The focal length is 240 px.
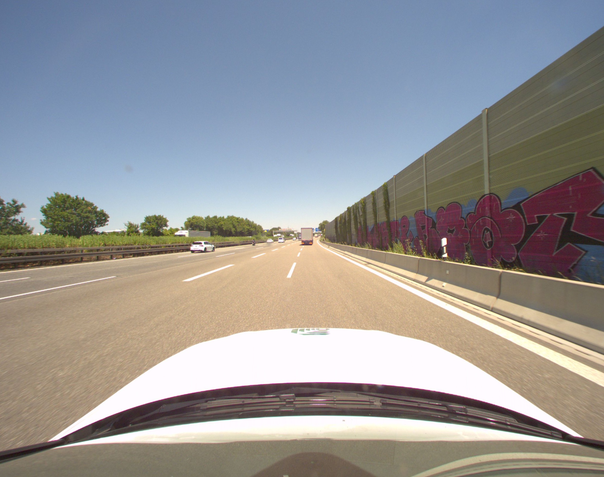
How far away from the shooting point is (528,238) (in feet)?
20.1

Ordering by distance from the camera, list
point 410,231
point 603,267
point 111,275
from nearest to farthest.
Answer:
point 603,267, point 111,275, point 410,231

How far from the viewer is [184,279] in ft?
32.0

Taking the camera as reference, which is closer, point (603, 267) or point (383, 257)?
point (603, 267)

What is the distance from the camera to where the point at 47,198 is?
4013 centimetres

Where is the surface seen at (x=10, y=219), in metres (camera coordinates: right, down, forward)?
(-41.53, -2.59, 34.78)

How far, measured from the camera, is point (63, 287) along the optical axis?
8474mm

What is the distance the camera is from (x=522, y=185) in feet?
20.7

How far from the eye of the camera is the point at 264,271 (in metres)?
11.7

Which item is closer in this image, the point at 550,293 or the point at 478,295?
the point at 550,293

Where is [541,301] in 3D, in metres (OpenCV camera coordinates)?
(4.07, 1.06, 3.91)

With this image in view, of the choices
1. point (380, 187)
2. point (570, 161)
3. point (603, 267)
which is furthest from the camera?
point (380, 187)

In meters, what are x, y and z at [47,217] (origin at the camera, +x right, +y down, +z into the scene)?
(-41.61, -3.41, 39.76)

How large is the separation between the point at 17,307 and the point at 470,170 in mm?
13728

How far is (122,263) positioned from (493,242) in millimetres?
21896

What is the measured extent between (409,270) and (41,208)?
56128mm

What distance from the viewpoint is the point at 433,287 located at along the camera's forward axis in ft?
22.9

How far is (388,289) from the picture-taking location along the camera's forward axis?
273 inches

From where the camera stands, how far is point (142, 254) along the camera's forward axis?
25.5 metres

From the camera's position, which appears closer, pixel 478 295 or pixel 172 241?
pixel 478 295

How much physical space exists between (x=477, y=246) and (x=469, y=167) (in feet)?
9.22

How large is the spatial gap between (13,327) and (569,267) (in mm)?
11407

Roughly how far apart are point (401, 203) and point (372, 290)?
30.4 feet
